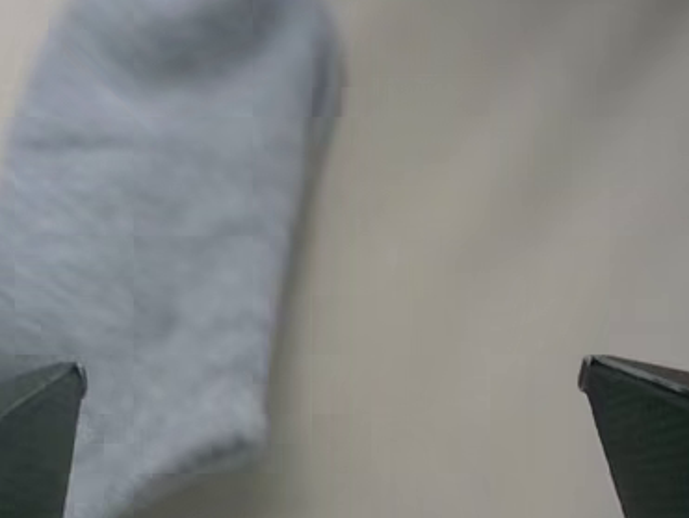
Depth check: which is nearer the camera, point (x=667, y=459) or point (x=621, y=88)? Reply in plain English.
Between point (x=667, y=459) and point (x=621, y=88), the one that comes first in depth is point (x=667, y=459).

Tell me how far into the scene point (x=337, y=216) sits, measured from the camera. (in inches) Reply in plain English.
The image puts point (x=337, y=216) at a depth of 7.4 inches.

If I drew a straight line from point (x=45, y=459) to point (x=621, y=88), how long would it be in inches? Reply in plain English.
In the real scene, point (x=45, y=459) and point (x=621, y=88) are separated by 8.1 inches, point to point.

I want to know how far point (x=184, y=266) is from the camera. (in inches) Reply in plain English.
Point (x=184, y=266) has a depth from the camera of 6.6 inches.

